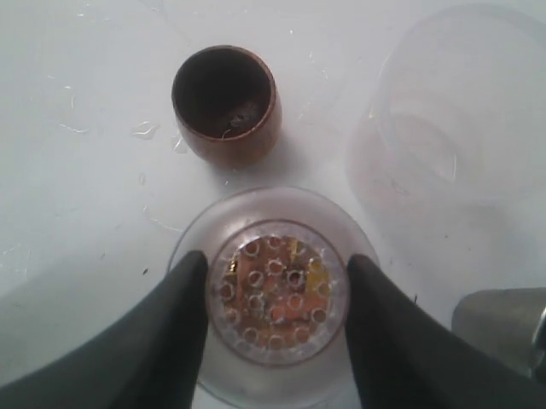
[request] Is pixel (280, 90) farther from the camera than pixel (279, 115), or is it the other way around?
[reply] Probably pixel (280, 90).
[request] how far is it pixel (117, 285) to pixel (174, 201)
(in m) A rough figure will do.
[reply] The distance is about 0.07 meters.
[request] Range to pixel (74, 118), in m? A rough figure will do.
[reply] Roughly 0.31 meters from the viewpoint.
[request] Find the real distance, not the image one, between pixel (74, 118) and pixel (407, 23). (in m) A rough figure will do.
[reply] Around 0.26 meters.
